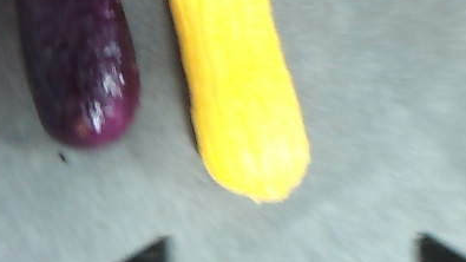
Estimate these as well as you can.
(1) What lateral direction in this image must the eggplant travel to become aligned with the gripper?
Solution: Right
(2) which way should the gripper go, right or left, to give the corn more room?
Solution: Right
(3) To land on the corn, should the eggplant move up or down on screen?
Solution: Down
